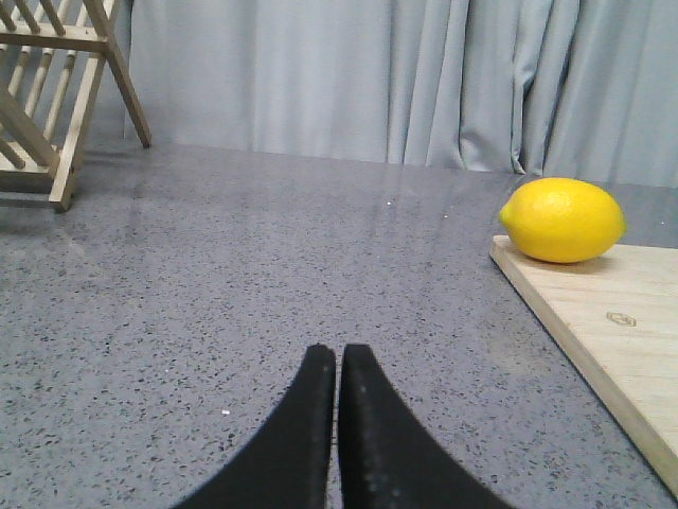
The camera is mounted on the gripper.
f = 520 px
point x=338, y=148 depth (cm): 77.4
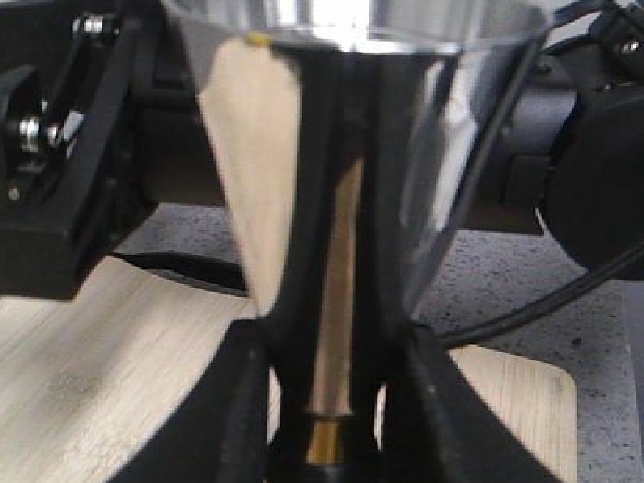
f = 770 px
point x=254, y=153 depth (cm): 8.1
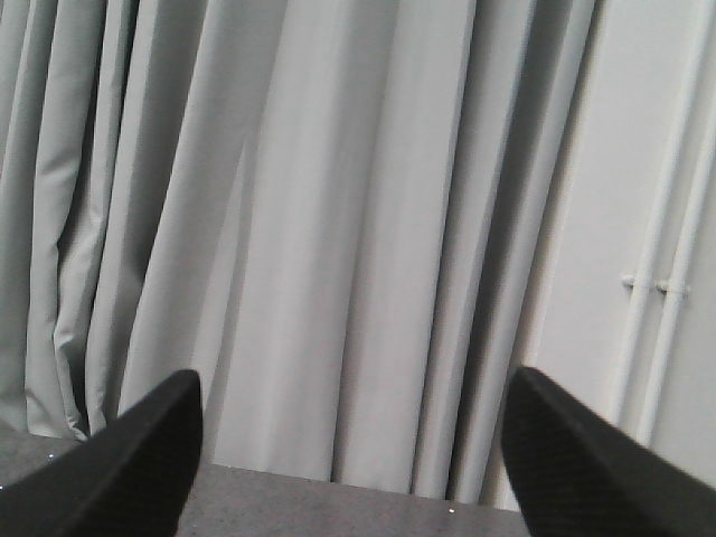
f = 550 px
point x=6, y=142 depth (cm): 68.2
